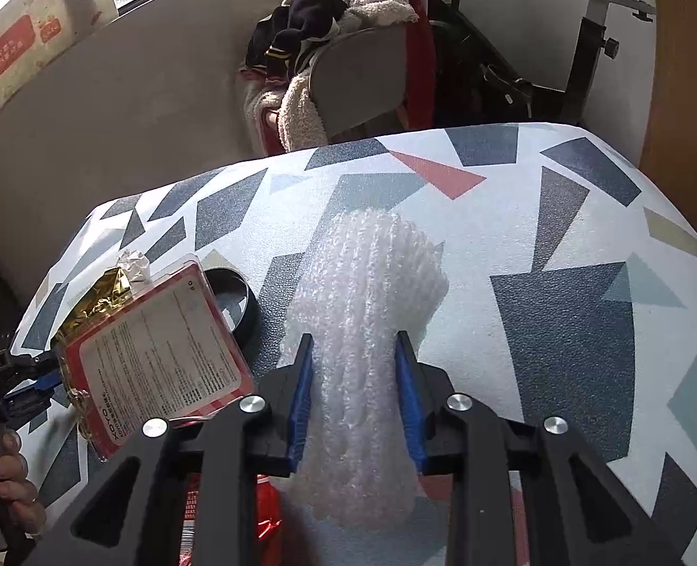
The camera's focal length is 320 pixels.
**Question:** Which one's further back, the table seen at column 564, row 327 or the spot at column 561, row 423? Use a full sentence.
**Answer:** Of the table seen at column 564, row 327 and the spot at column 561, row 423, the more distant from the viewpoint is the table seen at column 564, row 327.

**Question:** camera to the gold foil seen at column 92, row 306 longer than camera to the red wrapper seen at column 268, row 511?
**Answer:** yes

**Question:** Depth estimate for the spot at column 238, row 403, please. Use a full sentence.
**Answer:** In camera coordinates, the spot at column 238, row 403 has a depth of 79 millimeters.

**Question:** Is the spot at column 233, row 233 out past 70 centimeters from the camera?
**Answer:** no

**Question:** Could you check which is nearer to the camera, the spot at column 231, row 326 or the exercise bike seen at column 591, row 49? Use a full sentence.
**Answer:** Of the spot at column 231, row 326 and the exercise bike seen at column 591, row 49, nearest the camera position is the spot at column 231, row 326.

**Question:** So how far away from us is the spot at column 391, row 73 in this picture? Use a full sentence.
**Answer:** The spot at column 391, row 73 is at a depth of 694 millimeters.

